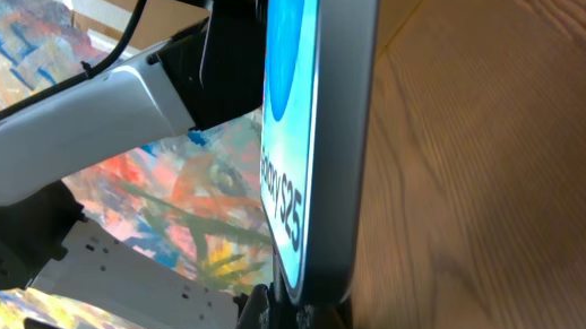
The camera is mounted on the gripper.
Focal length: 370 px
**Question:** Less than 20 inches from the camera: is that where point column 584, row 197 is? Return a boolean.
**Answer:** True

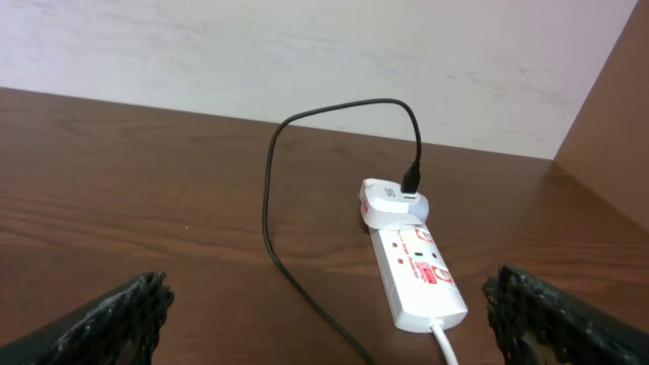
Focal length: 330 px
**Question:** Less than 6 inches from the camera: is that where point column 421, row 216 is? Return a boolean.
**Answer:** False

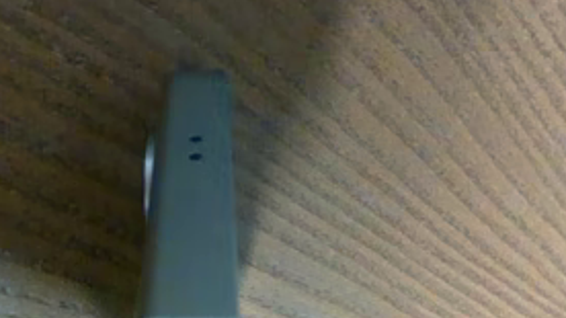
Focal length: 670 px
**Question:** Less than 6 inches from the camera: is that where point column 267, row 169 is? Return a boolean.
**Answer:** True

